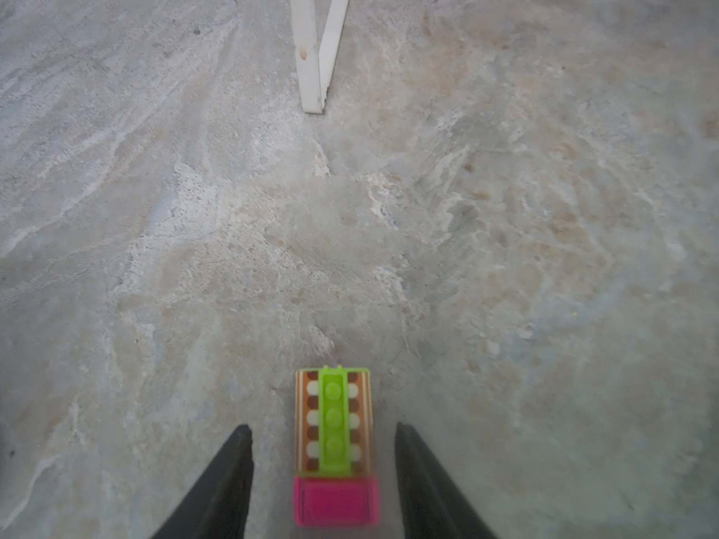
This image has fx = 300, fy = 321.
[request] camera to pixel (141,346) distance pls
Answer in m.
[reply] 0.128 m.
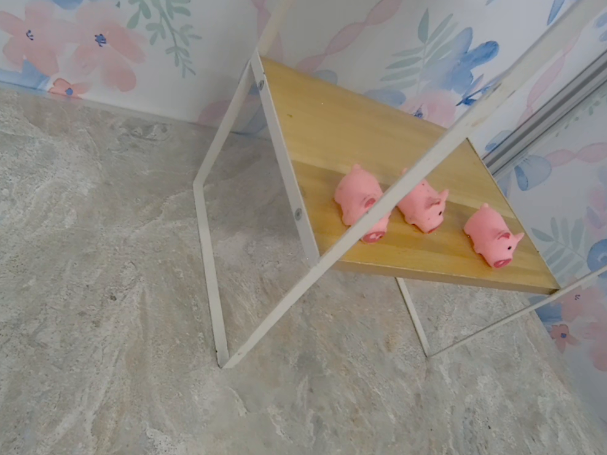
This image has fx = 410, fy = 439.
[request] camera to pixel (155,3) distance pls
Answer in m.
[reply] 0.420 m.
